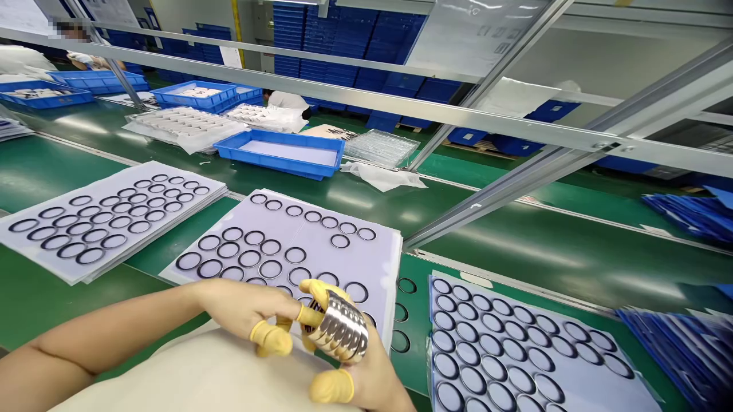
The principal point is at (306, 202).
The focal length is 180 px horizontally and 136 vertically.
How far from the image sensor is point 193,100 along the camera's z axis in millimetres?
1146

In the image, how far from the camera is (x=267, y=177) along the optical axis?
1.012 meters

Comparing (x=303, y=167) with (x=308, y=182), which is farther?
(x=308, y=182)

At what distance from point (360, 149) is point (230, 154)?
2.395 ft

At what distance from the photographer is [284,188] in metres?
1.076

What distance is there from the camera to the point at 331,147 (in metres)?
0.965

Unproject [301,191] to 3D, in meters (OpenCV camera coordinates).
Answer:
(-0.028, -0.083, 1.071)

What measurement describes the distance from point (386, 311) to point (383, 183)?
70.7 cm

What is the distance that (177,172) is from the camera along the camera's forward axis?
2.552ft

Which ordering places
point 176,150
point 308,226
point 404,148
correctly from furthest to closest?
point 404,148
point 176,150
point 308,226

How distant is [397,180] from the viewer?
0.934 meters

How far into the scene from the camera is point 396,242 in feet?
1.772

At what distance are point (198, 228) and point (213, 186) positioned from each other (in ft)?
0.727

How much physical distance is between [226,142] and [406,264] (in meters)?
1.002

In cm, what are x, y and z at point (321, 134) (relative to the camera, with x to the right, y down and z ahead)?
(10.6, -62.1, 124.3)

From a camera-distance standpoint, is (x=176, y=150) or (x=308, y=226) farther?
(x=176, y=150)

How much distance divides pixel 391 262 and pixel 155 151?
1.363 m

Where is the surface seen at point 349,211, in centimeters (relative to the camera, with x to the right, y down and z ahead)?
(31.3, 9.0, 132.7)

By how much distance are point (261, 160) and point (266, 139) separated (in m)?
0.335

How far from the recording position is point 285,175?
0.978 m

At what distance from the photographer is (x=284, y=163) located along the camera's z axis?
799 mm

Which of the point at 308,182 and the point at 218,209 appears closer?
the point at 218,209

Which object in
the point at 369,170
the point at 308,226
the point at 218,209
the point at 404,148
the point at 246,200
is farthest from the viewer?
the point at 404,148
